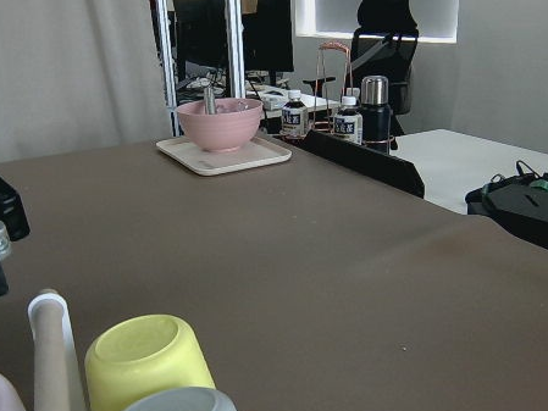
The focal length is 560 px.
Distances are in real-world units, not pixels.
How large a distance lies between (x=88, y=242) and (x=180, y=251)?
150mm

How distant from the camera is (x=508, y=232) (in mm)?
814

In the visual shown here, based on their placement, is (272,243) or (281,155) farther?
(281,155)

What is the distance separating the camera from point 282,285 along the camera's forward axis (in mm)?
671

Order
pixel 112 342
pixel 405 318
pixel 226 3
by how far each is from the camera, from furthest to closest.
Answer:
pixel 226 3 → pixel 405 318 → pixel 112 342

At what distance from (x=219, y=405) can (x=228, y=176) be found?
875 mm

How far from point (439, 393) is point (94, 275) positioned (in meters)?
0.45

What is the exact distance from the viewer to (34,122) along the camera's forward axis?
181.8 centimetres

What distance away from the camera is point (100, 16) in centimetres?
182.1

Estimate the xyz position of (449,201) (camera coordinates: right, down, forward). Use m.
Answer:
(0.362, -0.007, 1.175)

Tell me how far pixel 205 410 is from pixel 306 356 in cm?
31.1

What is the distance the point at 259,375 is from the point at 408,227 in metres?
0.39

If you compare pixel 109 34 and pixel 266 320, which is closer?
pixel 266 320

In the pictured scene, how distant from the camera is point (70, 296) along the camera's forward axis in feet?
2.18

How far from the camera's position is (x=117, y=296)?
0.66 m

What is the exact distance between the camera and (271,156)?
1.21 metres

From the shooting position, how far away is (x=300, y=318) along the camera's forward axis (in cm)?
60.2

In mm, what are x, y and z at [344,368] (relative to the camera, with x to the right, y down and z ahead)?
(65, 150, 517)

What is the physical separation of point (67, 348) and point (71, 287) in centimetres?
43.9

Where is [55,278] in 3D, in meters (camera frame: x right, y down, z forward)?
(-0.280, 0.094, 0.715)

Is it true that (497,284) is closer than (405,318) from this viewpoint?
No

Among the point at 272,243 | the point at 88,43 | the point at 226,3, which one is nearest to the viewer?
the point at 272,243

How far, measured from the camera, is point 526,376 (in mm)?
499
